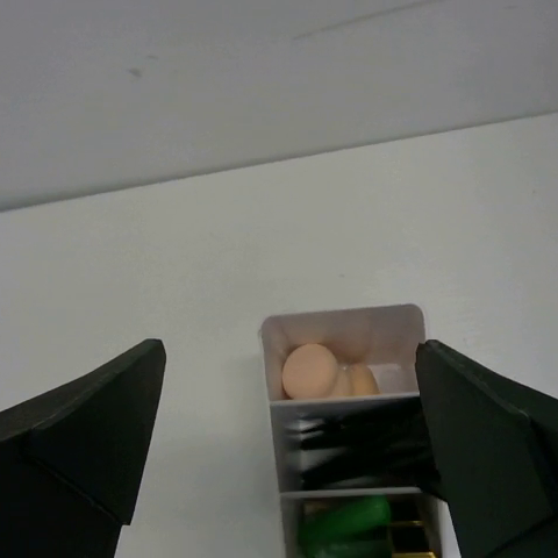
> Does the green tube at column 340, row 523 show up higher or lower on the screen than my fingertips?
lower
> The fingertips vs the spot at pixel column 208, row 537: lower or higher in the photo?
higher
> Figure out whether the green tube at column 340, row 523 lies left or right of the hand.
right
